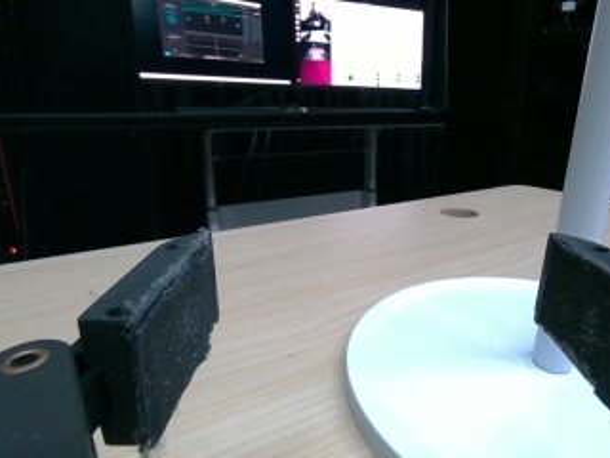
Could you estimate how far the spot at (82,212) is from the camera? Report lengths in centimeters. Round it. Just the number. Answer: 124
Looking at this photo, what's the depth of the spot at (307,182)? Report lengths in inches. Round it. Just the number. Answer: 54
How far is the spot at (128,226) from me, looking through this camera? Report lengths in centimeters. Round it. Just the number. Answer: 129
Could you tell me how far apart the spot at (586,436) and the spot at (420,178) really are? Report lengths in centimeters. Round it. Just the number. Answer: 143
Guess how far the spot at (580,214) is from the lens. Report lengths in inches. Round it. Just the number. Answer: 7
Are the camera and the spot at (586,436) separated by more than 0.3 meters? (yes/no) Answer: no
